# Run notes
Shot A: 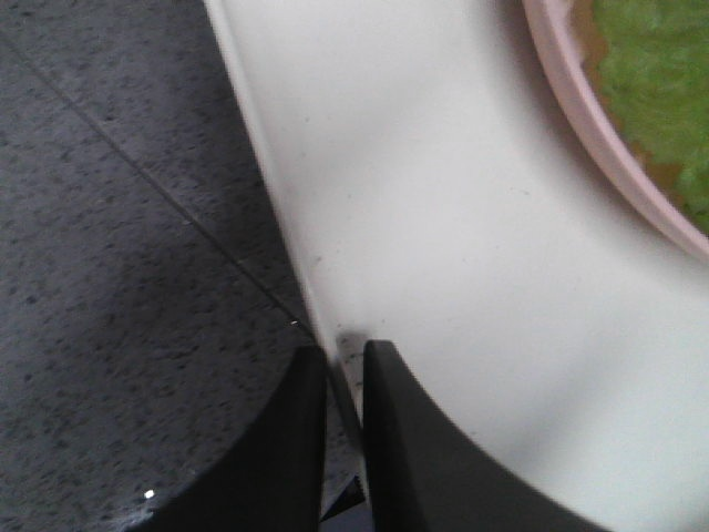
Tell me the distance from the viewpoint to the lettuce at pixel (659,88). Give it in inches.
5
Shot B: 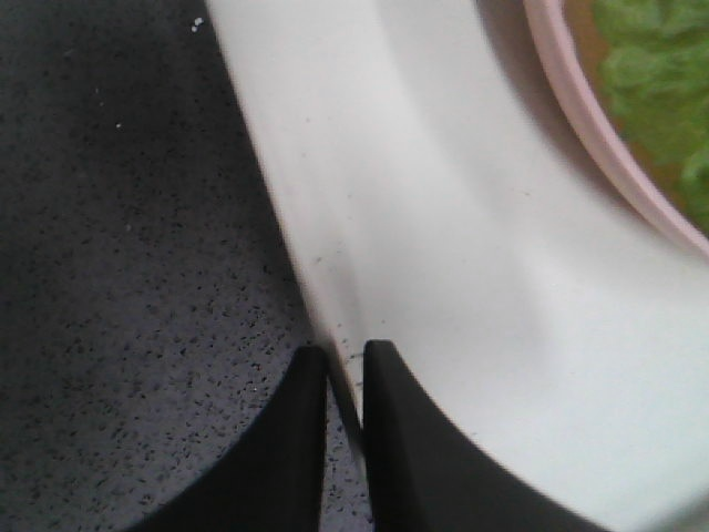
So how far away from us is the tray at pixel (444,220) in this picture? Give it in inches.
6
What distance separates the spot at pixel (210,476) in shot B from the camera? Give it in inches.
3
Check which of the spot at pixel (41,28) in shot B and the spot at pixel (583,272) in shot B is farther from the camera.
spot at pixel (41,28) in shot B
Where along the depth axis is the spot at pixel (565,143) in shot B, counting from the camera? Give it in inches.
6
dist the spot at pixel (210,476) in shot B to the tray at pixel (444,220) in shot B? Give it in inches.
4
